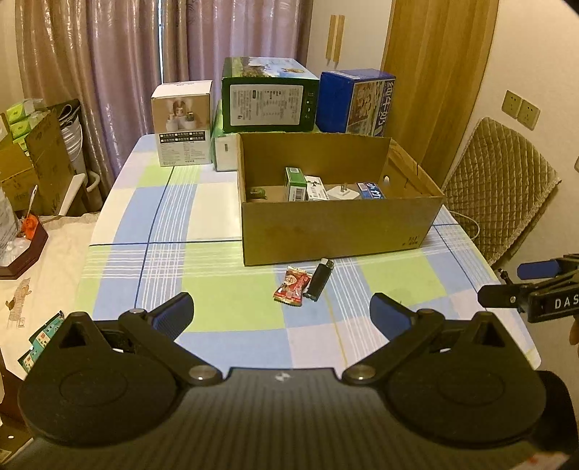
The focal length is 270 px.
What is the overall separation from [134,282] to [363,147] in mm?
510

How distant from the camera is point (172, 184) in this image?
22.08 inches

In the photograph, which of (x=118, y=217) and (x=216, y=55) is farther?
(x=216, y=55)

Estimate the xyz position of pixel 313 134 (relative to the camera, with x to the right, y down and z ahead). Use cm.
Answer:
(6.0, -18.7, 50.5)

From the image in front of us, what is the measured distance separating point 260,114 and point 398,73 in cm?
53.1

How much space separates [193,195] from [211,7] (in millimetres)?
1219

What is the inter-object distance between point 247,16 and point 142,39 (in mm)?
579

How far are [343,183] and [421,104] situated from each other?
21.15 inches

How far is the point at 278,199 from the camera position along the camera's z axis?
0.551 metres

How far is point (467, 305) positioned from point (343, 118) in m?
0.487

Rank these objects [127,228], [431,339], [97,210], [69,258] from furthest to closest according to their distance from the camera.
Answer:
[97,210] > [69,258] > [127,228] > [431,339]

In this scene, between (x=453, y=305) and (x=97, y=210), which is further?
(x=97, y=210)

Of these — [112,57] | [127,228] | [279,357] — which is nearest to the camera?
[279,357]

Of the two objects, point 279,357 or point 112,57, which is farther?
point 112,57

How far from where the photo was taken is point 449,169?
1.060 metres

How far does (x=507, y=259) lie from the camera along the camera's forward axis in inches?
30.07

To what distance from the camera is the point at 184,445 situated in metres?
0.036

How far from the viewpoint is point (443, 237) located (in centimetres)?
51.4

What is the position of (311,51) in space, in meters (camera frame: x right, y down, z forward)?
(0.156, -0.968, 1.225)

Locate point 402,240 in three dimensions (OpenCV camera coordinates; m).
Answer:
(0.215, 0.019, 0.453)

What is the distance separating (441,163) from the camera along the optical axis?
3.395 feet

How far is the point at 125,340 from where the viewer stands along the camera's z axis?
7.7 centimetres

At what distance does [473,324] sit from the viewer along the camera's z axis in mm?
71
